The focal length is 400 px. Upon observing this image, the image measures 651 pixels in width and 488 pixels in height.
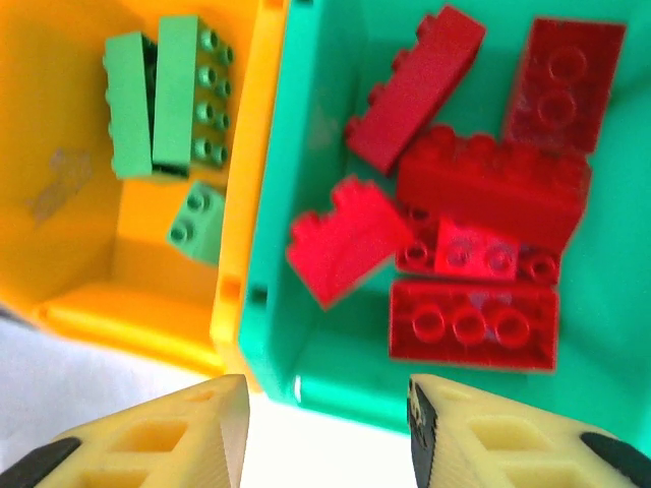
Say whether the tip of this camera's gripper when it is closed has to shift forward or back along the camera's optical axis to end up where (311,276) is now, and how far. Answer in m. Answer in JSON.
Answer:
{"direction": "forward", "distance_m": 0.018}

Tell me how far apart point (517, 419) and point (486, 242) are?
0.326ft

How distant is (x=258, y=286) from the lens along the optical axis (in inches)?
4.78

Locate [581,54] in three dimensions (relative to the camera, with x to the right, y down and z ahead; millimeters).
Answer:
(96, -70, 145)

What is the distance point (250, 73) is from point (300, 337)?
0.324ft

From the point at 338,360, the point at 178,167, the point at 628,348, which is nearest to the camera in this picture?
the point at 628,348

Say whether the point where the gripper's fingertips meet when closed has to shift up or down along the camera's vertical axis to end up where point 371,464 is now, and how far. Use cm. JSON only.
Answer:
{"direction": "down", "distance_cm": 7.5}

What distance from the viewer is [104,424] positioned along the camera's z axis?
0.222 ft

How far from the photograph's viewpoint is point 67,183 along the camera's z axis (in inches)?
7.23

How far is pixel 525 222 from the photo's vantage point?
13.8 cm

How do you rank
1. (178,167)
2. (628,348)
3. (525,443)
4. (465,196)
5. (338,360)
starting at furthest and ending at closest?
(178,167), (338,360), (465,196), (628,348), (525,443)

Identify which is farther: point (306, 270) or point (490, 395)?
point (306, 270)

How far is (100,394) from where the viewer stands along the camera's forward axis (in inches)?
9.27

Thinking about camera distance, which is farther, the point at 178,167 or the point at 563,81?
the point at 178,167

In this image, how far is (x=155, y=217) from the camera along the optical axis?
215 mm

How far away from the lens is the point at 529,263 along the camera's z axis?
155 mm

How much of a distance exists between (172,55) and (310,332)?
0.136m

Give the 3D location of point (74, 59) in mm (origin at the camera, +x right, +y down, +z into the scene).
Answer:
(-109, -82, 175)

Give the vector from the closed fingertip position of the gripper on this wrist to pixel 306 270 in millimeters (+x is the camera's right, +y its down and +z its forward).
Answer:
(-5, -28, 19)

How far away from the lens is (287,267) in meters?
0.128

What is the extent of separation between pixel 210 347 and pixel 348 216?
9.3 cm

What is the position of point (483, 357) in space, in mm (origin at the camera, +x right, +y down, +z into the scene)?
(65, 45, 159)

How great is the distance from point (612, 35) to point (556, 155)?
46mm

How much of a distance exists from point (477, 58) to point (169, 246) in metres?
0.176

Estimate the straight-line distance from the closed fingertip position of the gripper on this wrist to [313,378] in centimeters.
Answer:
6.4

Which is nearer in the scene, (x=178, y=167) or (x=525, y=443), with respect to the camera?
(x=525, y=443)

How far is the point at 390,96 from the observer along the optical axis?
15.3cm
